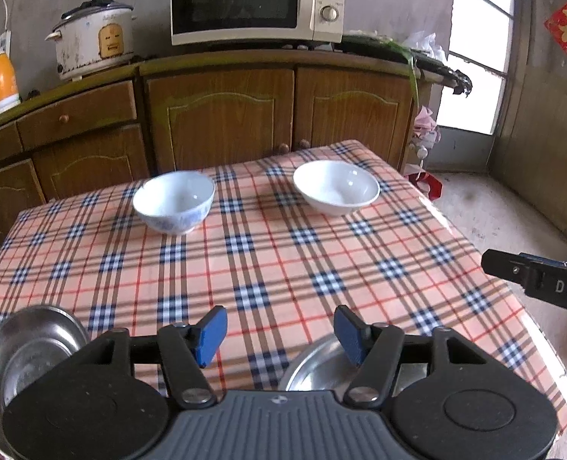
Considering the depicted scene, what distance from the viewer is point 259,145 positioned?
73.4 cm

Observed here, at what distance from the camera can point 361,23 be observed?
3.183 ft

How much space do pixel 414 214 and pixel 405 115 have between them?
449 mm

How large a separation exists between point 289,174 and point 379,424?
56.0cm

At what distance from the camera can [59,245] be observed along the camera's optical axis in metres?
0.391

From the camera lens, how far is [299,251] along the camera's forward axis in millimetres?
409

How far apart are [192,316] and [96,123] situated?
1.881 ft

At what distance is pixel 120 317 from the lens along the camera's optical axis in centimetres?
30.1

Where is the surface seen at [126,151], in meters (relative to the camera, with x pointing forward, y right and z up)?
(0.657, -0.418, 0.216)

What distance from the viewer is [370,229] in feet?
1.497

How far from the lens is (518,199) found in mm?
1556

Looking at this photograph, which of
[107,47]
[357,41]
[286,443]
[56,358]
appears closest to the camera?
[286,443]

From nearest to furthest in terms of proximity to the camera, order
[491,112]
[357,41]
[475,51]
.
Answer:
1. [357,41]
2. [475,51]
3. [491,112]

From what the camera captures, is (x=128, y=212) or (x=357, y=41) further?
(x=357, y=41)

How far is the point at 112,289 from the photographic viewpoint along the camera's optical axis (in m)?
0.333

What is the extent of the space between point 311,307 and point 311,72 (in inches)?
23.14

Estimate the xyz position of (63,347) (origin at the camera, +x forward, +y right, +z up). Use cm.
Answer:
(24.7, -27.0, -13.9)

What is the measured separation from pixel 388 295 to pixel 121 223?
44.3 cm

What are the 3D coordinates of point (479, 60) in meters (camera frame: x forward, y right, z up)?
(1.321, 1.316, 1.174)

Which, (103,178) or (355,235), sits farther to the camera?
(103,178)

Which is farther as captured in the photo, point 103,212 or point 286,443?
point 103,212

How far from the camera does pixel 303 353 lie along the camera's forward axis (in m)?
0.232

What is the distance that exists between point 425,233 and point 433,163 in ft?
5.132
